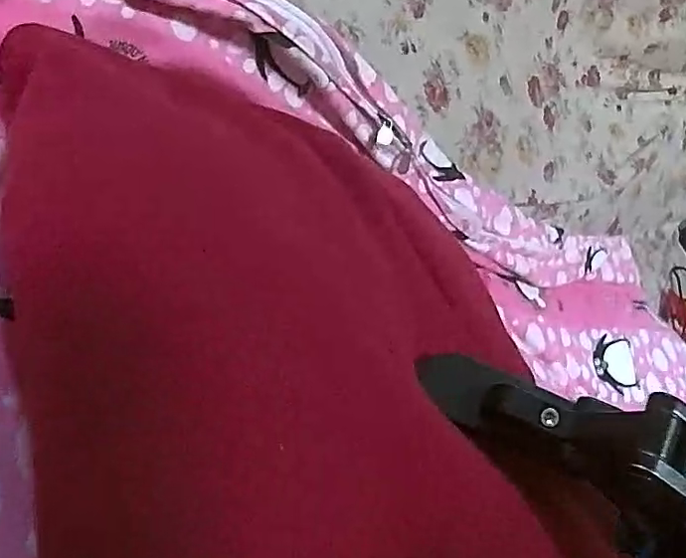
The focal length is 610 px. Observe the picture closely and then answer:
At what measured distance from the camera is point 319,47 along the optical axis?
0.924 ft

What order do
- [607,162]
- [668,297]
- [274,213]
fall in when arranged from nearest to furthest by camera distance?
[274,213], [607,162], [668,297]

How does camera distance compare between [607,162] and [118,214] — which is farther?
[607,162]

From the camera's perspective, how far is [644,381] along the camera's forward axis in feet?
1.616

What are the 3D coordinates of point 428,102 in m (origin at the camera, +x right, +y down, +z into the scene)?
(0.061, -0.117, 0.394)

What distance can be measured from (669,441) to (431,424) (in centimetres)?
5.8

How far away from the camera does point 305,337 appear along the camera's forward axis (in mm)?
136

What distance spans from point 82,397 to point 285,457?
4.4 centimetres

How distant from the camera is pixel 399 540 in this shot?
117 millimetres

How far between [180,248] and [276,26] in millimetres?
167

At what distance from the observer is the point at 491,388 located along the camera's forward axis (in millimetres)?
160

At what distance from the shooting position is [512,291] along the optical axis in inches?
18.02

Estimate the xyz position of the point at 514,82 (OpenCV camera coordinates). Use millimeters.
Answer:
(140, -157, 456)

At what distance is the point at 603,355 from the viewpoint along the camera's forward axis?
490 millimetres

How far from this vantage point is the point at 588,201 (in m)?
0.557

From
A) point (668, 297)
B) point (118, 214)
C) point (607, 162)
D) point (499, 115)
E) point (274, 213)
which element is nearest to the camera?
point (118, 214)

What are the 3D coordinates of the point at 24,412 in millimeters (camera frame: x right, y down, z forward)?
(-74, 29, 126)

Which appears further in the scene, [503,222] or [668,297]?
[668,297]

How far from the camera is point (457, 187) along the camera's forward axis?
391 mm

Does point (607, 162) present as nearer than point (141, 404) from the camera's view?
No

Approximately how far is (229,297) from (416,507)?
6.1 centimetres

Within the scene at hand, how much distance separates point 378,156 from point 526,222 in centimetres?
17.7
